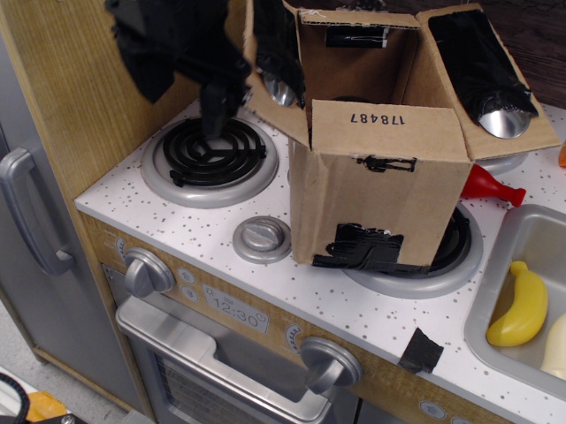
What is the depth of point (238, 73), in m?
0.30
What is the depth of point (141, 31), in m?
0.31
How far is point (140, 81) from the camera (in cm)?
35.1
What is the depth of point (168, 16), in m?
0.28
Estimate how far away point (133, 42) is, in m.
0.33
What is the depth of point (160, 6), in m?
0.28
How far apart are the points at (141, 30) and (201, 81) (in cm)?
4.4
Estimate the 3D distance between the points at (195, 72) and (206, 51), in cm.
2.0
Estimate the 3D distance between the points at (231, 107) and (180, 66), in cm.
4.5
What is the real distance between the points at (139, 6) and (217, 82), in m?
0.06
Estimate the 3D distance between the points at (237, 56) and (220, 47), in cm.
1.2
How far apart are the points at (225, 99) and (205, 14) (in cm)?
4.9
